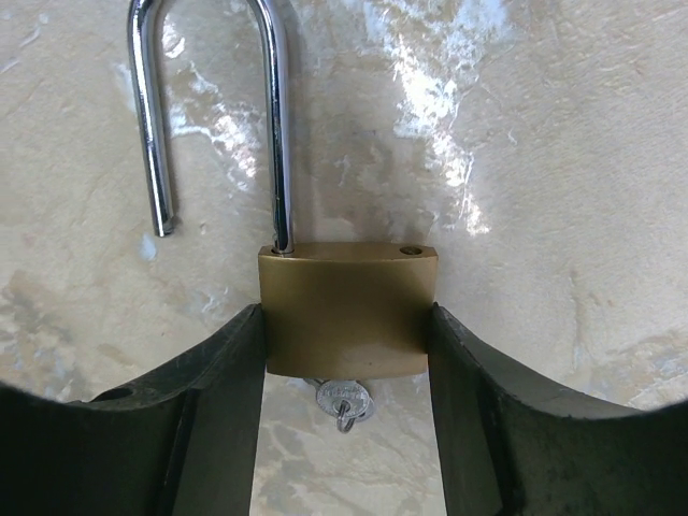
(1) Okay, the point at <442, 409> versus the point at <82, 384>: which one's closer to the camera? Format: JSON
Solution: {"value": "point at <442, 409>"}
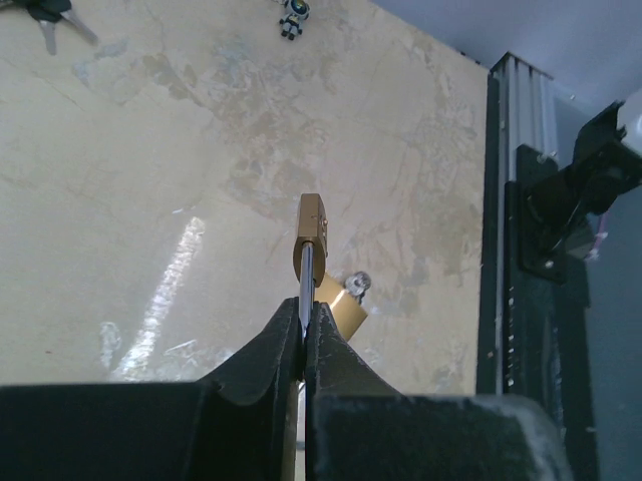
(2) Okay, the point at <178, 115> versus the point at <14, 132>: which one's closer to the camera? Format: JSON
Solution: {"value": "point at <14, 132>"}
